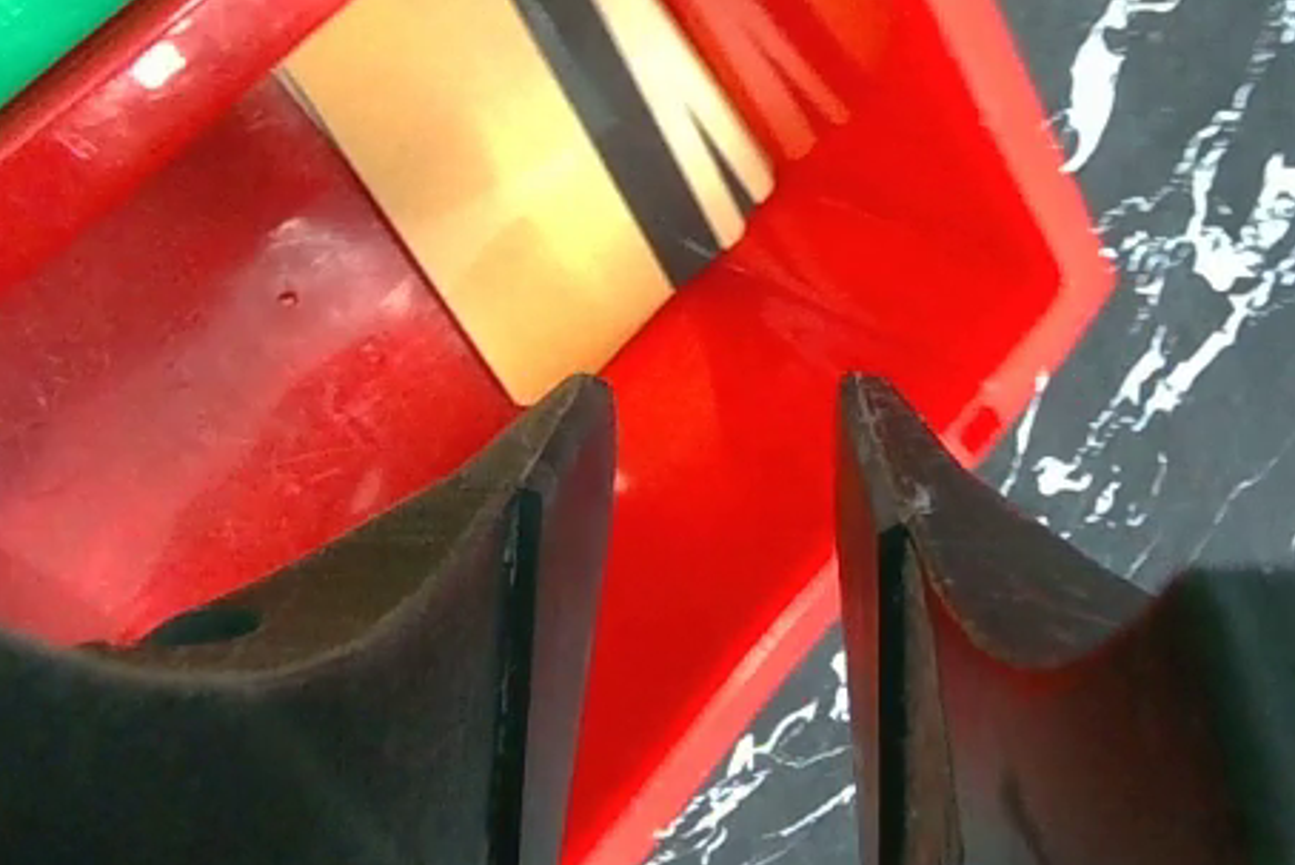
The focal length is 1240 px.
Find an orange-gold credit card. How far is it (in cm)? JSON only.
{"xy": [506, 84], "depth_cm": 20.2}
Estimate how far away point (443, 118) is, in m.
0.20
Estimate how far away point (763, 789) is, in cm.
29.3
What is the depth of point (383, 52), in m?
0.19
